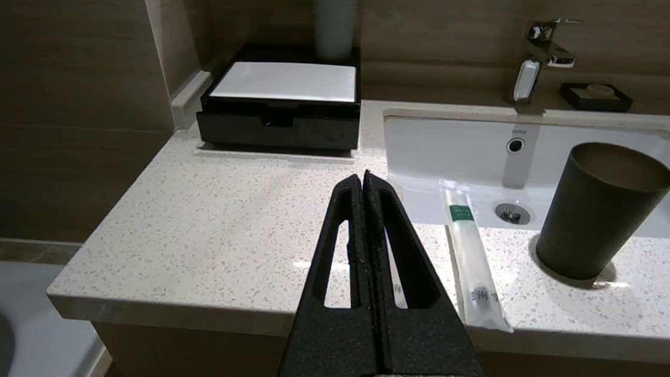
> 1 inch: is the dark cup at column 594, row 229 wider than that? Write 1 for yes and 0 for no.
1
> What would a ruler say the dark cup at column 594, row 229 is, lengthwise in inches? Tell me briefly.
5.1 inches or so.
> The dark cup at column 594, row 229 and the green label at column 461, row 211: which one is nearer to the camera? Answer in a sentence.
The dark cup is nearer the lens.
> Taking depth into account, what's the distance between the dark cup at column 594, row 229 and the green label at column 461, row 211 in inches? Answer in a sentence.
They're about 5.1 inches apart.
